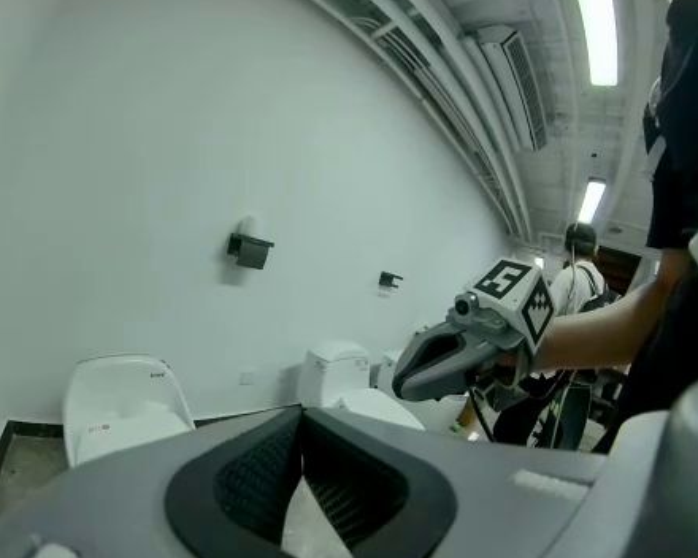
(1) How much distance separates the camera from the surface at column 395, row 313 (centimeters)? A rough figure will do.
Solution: Around 216 cm.
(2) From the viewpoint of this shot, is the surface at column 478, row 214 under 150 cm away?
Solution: No.
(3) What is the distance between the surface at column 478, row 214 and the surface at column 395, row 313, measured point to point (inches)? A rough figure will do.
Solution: Around 80 in.
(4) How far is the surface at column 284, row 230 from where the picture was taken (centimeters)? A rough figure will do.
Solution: Around 122 cm.
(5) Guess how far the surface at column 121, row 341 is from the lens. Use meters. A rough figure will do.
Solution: Around 0.73 m.
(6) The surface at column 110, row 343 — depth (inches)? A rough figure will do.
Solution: Around 27 in.
